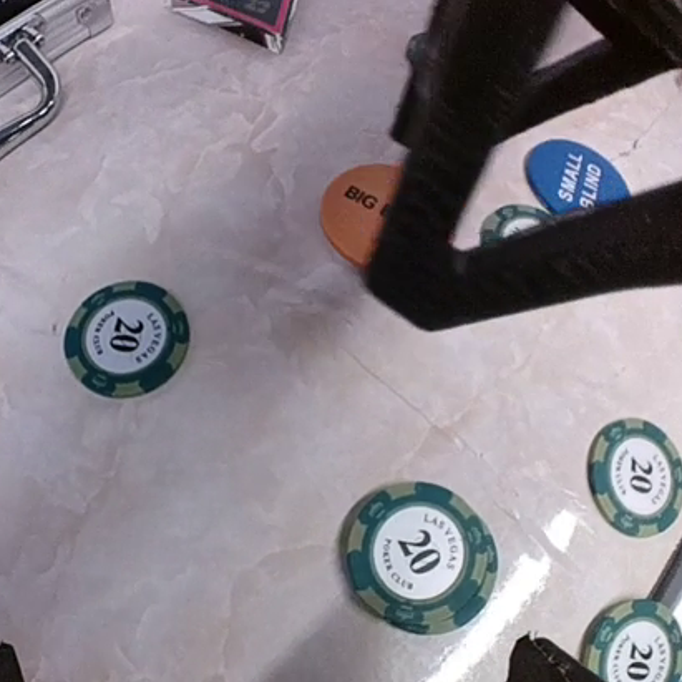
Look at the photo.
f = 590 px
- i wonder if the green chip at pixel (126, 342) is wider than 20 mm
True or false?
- true
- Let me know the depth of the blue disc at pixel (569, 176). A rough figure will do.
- 205 mm
